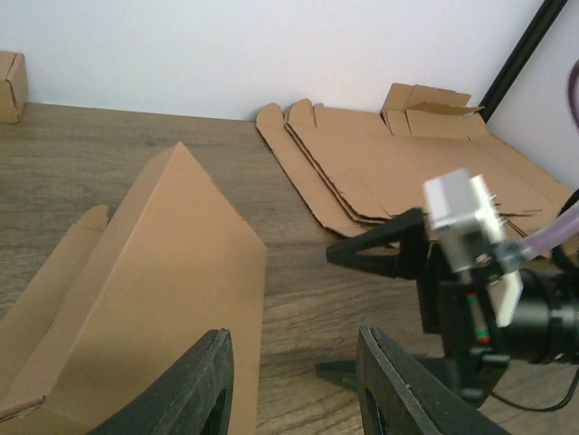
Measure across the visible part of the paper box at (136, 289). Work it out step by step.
Physical size: about 18.4 cm
Edge pixels: (26, 289), (263, 289)
Size in the image = 263 - 26 = 237 px
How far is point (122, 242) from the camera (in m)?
0.186
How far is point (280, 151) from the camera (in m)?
0.548
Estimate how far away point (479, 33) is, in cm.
71.8
